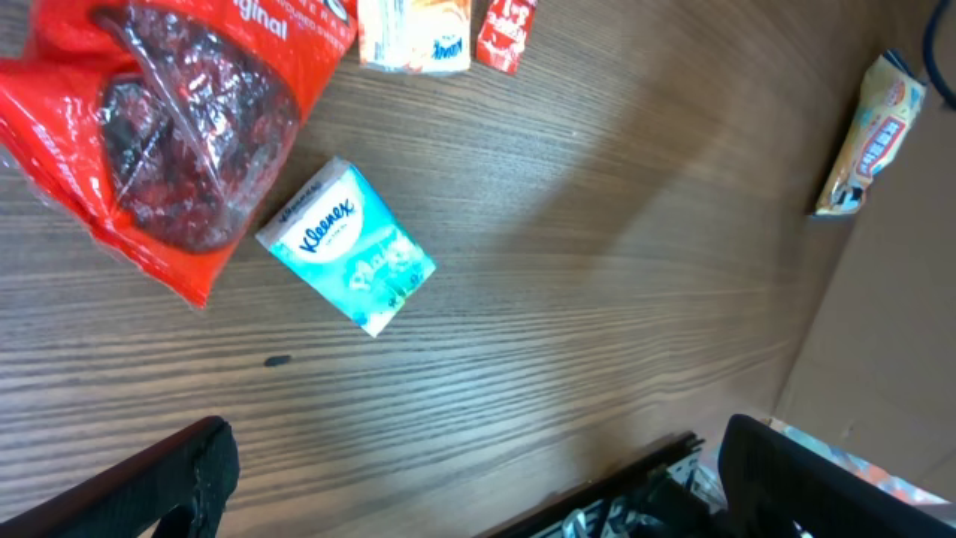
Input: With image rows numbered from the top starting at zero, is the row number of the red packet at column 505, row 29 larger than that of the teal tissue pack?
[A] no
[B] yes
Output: [A] no
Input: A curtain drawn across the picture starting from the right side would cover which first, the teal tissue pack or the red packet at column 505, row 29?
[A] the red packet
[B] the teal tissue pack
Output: [A] the red packet
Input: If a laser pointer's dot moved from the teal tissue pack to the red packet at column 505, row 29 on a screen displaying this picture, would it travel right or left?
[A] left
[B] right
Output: [B] right
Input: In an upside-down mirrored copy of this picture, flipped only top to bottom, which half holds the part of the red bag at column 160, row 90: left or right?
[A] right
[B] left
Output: [B] left
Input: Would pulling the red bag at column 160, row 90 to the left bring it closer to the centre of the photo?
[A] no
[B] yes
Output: [A] no
